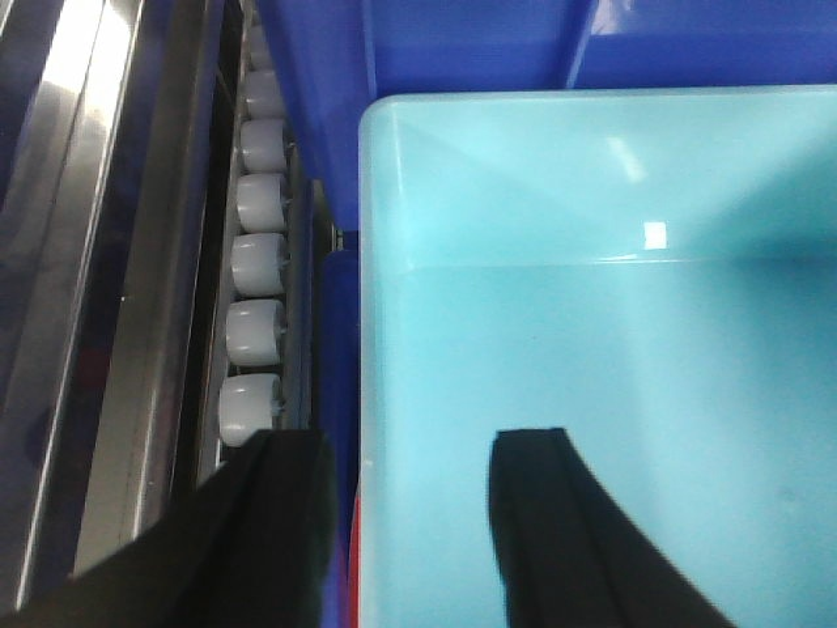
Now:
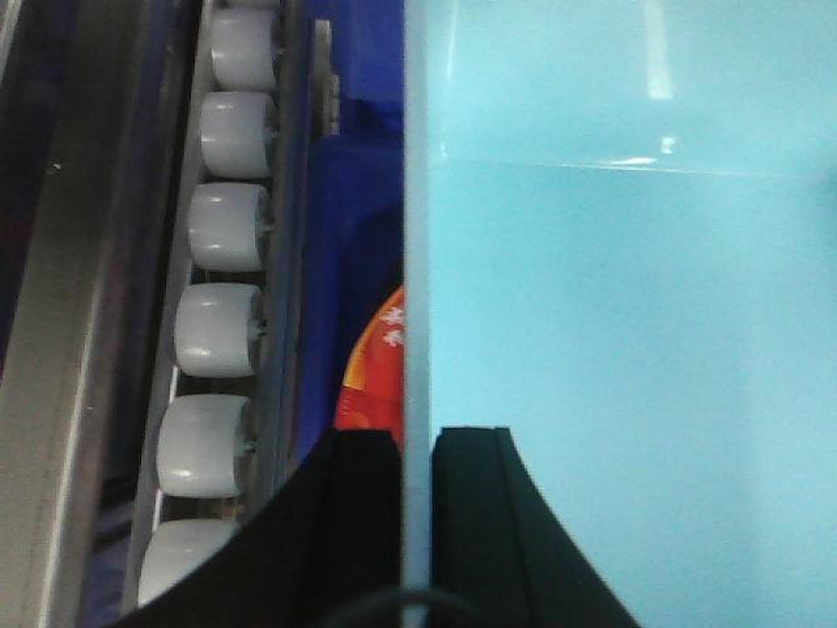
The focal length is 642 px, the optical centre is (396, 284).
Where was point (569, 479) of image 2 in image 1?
hidden
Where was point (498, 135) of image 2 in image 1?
[460, 249]
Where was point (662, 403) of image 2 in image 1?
[596, 442]
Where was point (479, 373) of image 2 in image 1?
[456, 427]
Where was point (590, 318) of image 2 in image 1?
[536, 380]
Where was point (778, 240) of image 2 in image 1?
[679, 313]
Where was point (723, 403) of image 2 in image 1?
[643, 439]
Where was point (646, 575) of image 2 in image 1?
hidden
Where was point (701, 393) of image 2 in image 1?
[625, 432]
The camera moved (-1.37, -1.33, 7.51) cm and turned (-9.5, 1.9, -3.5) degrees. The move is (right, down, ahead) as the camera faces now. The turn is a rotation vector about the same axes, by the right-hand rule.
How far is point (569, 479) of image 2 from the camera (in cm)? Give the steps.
Same point in image 1: hidden, so can't triangulate
Depth ≈ 20.5 cm
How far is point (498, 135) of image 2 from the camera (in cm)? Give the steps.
Same point in image 1: (460, 249)
Lens distortion: small
Corrected for the turn = (460, 249) rotated by (9.5, -1.9, 3.5) degrees = (445, 144)
Disparity in x = 445 − 498 = -53 px
Pixels from centre = 445 − 396 = 49 px
Depth = (focal length × move right − pixels from centre × move ahead) / disparity = (642 × (-1.37) − 49 × 7.51) / (-53) = (-879.54 − 367.99) / (-53) = -1247.53 / (-53) = 23.5 cm
